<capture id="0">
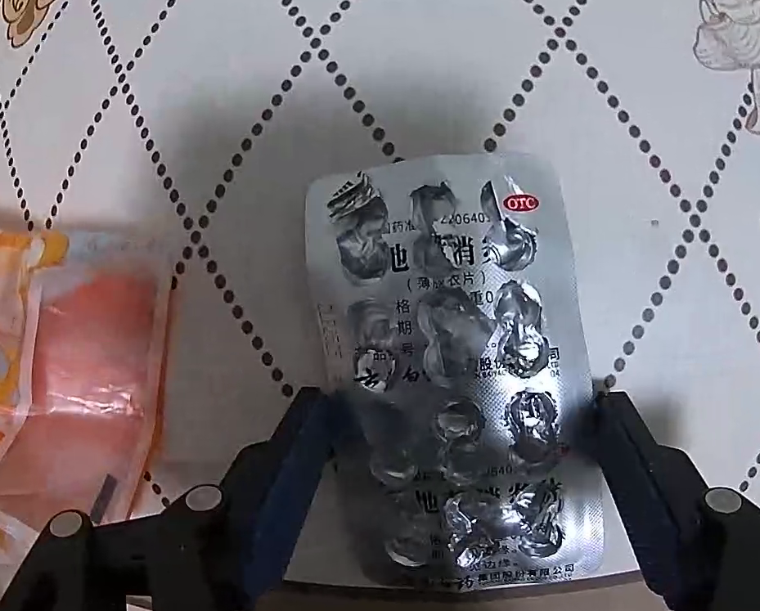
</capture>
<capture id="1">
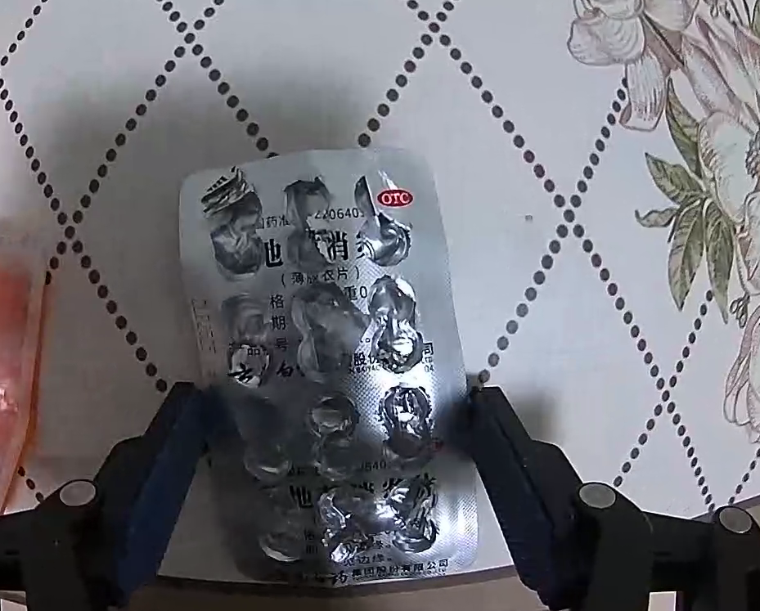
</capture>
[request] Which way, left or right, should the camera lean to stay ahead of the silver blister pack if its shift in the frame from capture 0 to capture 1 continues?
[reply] left
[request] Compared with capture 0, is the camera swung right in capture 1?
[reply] yes
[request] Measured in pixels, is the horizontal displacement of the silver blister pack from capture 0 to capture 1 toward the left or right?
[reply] left
